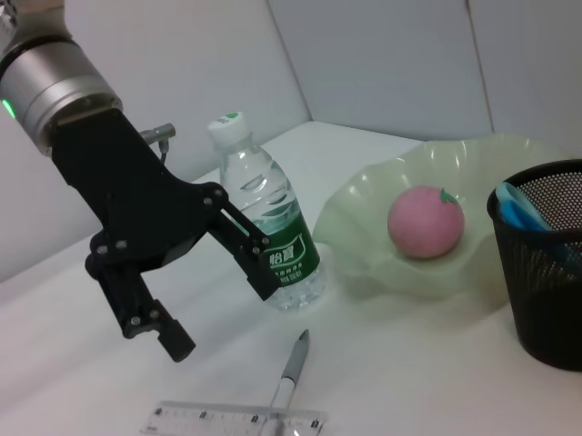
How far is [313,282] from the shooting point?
0.48m

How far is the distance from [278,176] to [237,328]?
0.14 m

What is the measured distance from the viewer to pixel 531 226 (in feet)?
1.05

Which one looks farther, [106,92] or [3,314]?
[3,314]

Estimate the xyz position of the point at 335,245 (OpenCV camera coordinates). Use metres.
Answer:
(0.032, 0.022, 0.472)

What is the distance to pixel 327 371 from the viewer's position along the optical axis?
0.41 meters

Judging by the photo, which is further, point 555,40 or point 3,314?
point 3,314

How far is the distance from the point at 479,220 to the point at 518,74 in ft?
0.51

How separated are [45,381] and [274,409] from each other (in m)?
0.27

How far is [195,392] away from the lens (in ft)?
1.43

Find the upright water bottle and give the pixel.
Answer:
(270, 228)

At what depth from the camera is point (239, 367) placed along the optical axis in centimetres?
44.5

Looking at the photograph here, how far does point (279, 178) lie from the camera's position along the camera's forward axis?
17.66 inches

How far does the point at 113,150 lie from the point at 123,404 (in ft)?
0.80

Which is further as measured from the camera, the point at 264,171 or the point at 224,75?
the point at 224,75

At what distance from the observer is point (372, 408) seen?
362 mm

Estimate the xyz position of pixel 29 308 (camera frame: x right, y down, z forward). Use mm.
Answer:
(-331, 109, 687)

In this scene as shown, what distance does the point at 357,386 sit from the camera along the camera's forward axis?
0.38 m
